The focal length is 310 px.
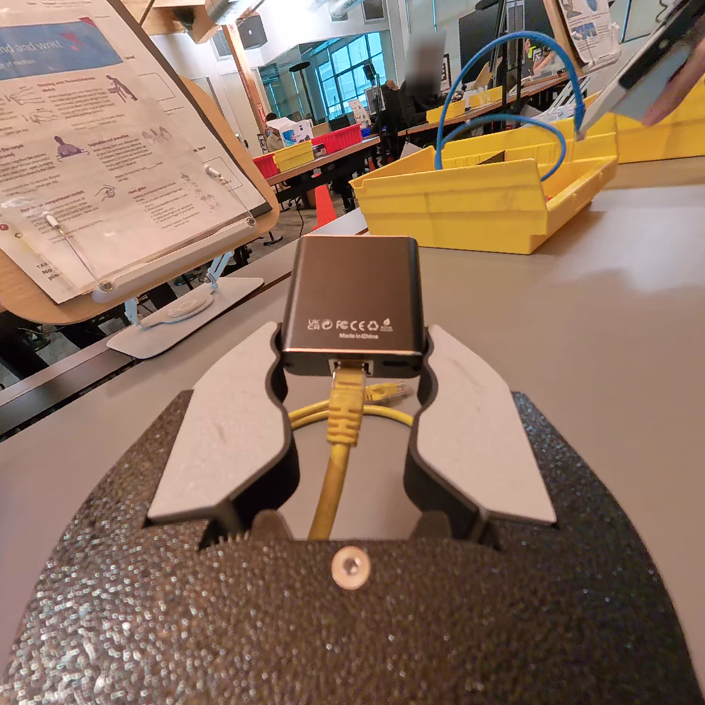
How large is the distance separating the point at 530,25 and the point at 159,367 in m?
6.109

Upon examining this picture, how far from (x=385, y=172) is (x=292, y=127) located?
2.205 metres

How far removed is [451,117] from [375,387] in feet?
11.476

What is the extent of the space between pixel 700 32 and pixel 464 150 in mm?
301

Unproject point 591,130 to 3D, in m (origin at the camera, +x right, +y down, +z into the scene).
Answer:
(0.318, -0.295, 0.412)

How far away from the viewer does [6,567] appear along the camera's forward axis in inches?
8.40

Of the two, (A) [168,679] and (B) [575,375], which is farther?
(B) [575,375]

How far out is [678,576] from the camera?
0.124m

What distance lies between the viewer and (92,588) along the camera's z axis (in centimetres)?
5.0

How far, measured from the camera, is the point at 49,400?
39.0 cm

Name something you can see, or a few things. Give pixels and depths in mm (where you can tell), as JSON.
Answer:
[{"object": "small black switch", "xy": [354, 294], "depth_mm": 119}, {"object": "blue cord", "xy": [503, 118]}, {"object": "wooden stand", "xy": [54, 312], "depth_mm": 314}, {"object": "bin", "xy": [477, 197], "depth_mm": 367}, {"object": "yellow ethernet cord", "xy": [341, 419]}]

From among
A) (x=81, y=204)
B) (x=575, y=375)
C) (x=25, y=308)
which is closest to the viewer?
(x=575, y=375)

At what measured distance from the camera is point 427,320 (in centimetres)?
31.6

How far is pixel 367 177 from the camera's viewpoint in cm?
49.7

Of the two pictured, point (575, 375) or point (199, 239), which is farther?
point (199, 239)

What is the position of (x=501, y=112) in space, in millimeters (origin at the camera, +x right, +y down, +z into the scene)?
(1325, -2133, 2755)

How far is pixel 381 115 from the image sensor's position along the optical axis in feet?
12.154

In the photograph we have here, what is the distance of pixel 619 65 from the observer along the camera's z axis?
13.879 ft
